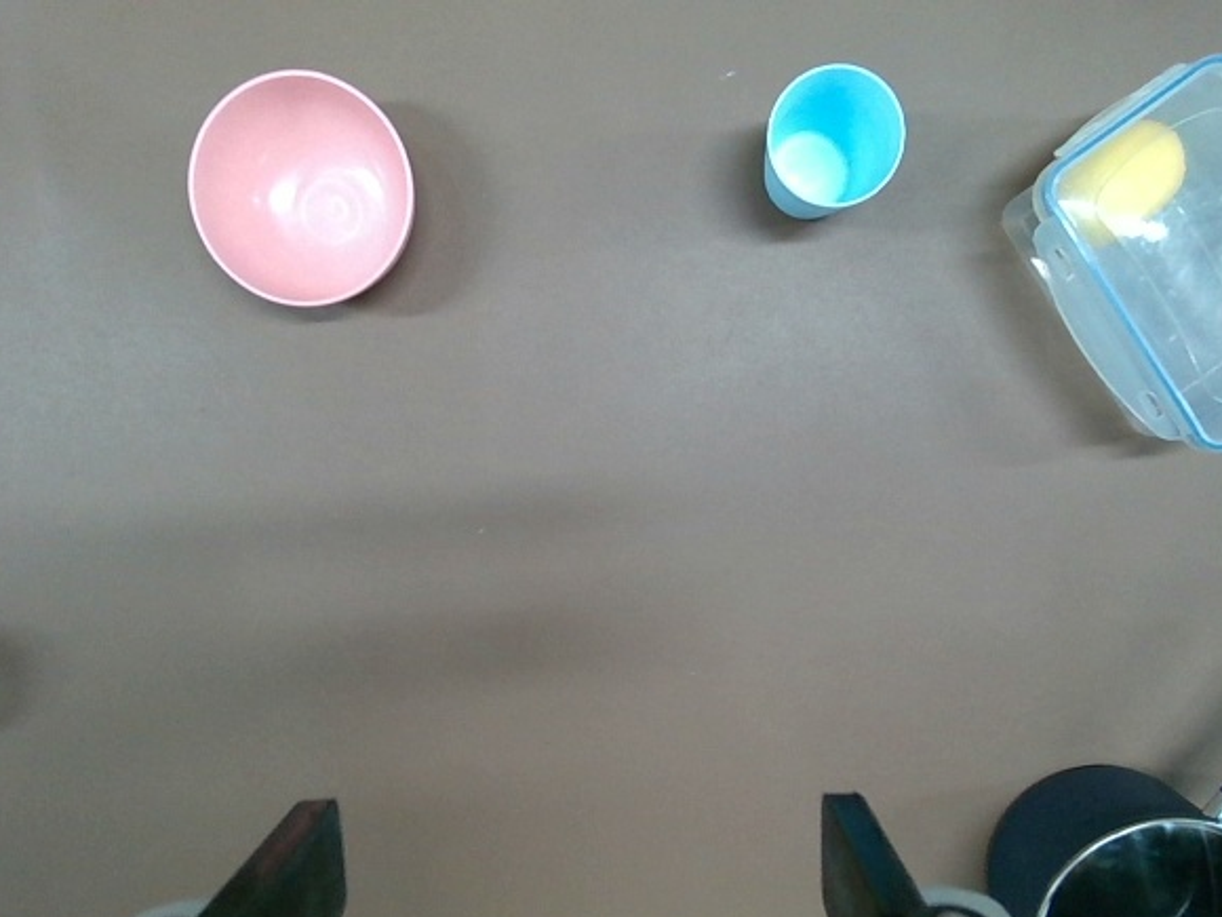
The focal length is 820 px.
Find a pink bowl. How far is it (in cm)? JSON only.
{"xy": [300, 167], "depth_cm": 51.7}
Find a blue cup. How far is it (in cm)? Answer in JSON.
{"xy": [837, 121], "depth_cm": 49.7}
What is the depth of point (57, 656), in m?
0.58
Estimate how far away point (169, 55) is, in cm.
52.5
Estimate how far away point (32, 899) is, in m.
0.61
